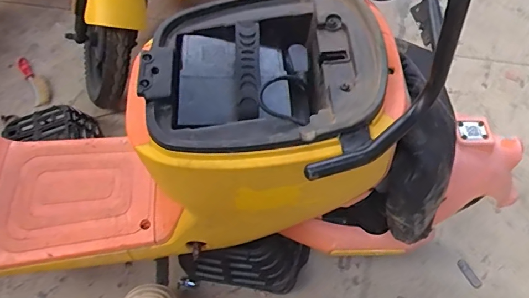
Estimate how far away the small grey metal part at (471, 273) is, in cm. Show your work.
Edge pixels: (458, 260), (479, 287)
Real size across the view: about 8.2 cm
Size in the image = sqrt((479 - 458)^2 + (287 - 260)^2) = 34 px
Focal length: about 440 px
Depth = focal length * real size / size in the image = 440 * 8.2 / 34 = 106.1 cm
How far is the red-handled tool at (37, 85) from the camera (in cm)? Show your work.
Edge pixels: (23, 56), (44, 105)
Real size across the view: about 17.0 cm
Size in the image = sqrt((44 - 23)^2 + (105 - 56)^2) = 53 px
Depth = focal length * real size / size in the image = 440 * 17.0 / 53 = 141.1 cm
